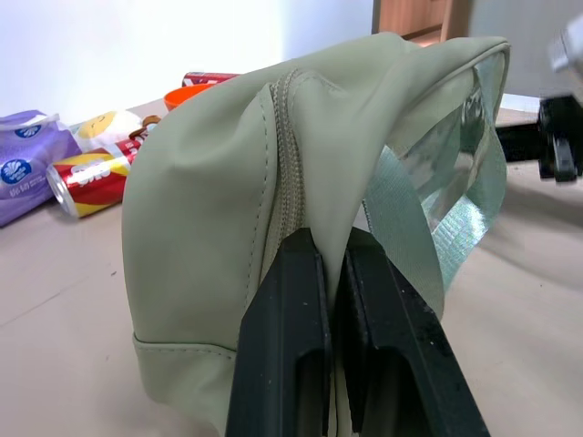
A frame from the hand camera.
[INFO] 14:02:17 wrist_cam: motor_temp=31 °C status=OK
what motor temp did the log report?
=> 31 °C
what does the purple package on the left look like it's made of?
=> Thin plastic film
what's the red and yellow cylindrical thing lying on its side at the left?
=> It's a drink can.
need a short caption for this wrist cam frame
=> Gripper holding a zippered pouch
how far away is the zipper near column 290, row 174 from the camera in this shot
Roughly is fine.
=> About 95 millimetres
